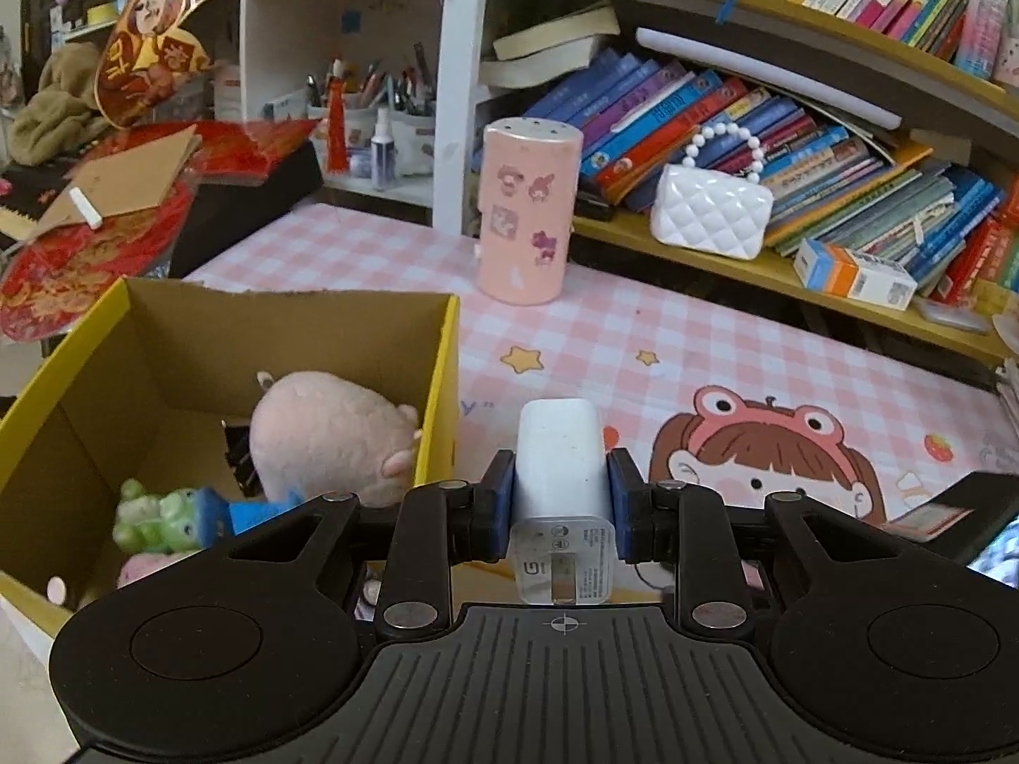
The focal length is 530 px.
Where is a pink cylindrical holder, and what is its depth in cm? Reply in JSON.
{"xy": [526, 215], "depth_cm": 44.7}
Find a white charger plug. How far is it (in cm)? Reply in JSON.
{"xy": [561, 483], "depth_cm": 12.5}
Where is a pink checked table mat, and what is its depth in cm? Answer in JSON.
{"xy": [706, 356], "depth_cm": 47.8}
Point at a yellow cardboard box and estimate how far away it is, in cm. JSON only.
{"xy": [438, 370], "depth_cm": 23.4}
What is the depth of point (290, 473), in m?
0.249
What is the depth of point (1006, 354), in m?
0.502
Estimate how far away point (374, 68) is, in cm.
71.4
